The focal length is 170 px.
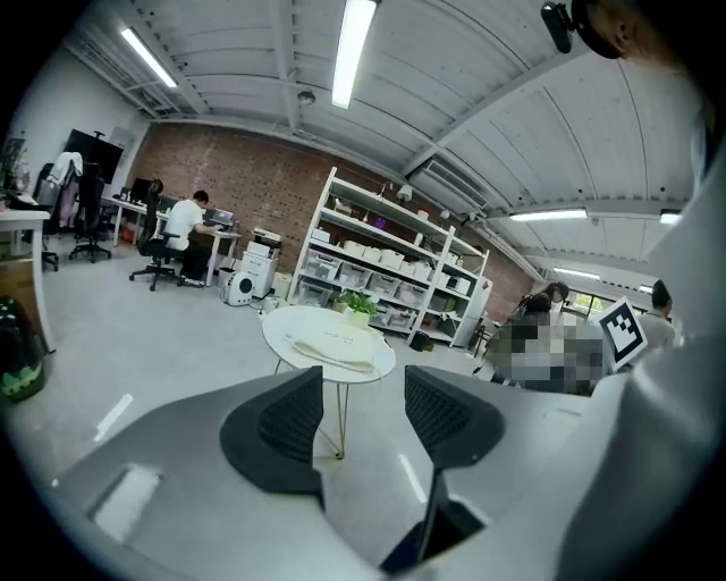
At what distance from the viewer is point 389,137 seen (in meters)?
2.086

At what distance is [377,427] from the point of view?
3.015ft

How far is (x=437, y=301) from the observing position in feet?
8.915

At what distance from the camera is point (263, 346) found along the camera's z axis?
4.267 feet

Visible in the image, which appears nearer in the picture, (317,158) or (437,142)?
(437,142)

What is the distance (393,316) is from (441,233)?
1.493m

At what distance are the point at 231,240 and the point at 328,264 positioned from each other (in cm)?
166.8

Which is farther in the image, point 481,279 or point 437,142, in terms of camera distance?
point 481,279

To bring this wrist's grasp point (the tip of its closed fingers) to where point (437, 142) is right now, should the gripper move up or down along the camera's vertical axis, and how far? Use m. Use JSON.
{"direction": "up", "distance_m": 1.819}

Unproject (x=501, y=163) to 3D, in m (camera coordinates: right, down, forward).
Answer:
(1.816, -1.625, 1.647)

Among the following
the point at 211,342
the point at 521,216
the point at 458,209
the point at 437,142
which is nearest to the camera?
the point at 211,342

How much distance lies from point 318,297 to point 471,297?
2.646 meters

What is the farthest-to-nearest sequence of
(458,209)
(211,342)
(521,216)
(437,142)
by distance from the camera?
(458,209) → (521,216) → (437,142) → (211,342)

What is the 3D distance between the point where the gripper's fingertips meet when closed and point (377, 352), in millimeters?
516

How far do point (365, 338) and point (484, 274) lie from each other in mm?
4189

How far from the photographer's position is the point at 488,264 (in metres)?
3.654

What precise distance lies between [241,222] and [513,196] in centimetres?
444.1

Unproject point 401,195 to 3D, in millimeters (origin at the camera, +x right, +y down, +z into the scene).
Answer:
(497, -1286, 2281)

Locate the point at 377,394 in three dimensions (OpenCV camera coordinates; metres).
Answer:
(0.087, 0.886, 1.246)

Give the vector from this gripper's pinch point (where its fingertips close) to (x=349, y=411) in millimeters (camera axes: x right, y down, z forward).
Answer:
(-119, 796, 885)

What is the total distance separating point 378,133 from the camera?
2.046m

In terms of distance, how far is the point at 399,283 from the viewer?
7.945ft

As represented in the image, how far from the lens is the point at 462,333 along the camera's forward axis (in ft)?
9.957

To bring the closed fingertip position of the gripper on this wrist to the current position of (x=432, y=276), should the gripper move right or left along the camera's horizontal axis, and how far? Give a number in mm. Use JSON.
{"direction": "right", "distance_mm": 1027}

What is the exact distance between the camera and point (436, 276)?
2.547 m

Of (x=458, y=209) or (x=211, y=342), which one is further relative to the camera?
(x=458, y=209)

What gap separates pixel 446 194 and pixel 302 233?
2494 millimetres
